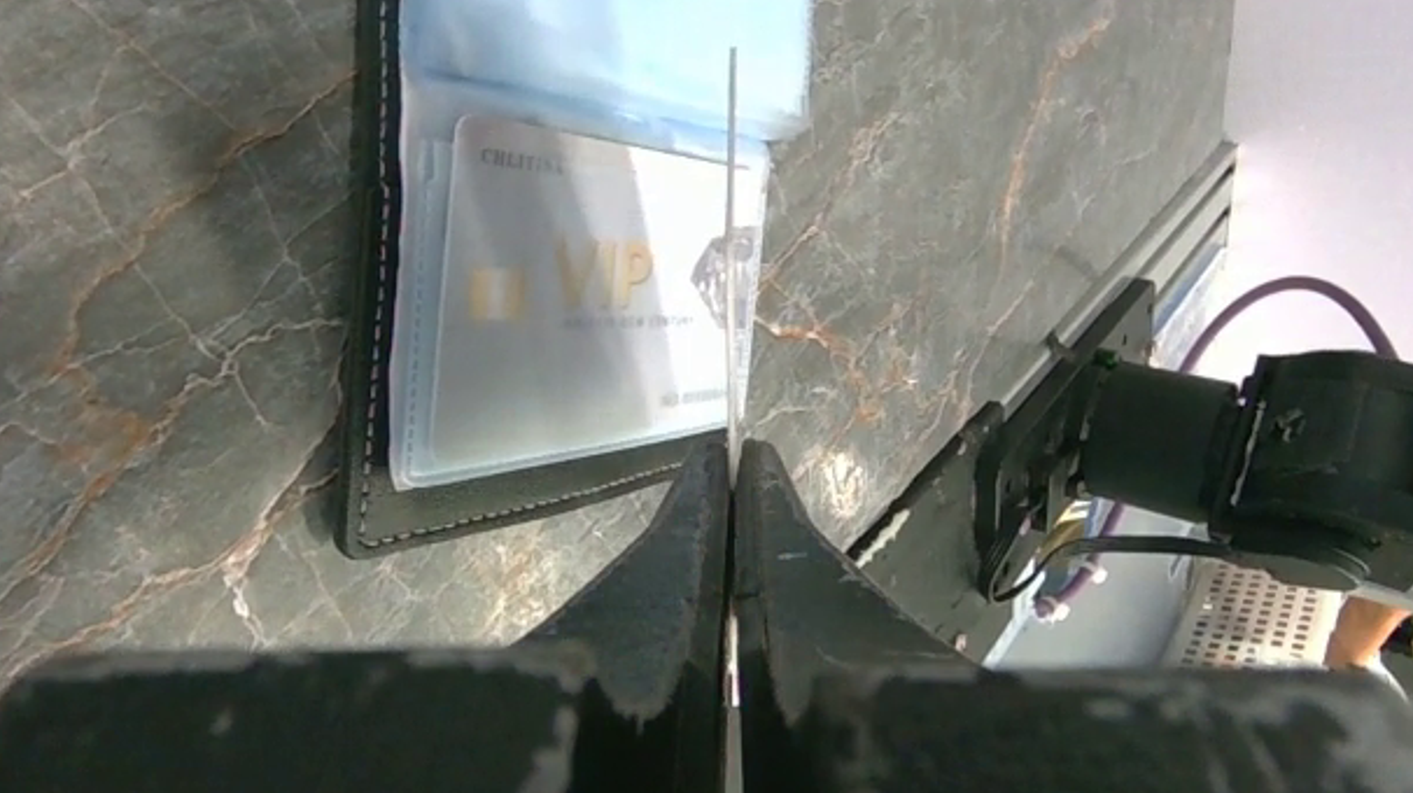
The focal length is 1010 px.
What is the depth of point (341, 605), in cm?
16.3
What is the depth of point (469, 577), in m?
0.184
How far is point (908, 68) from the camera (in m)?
0.280
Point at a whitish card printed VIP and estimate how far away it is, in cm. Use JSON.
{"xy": [595, 255], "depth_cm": 17.9}
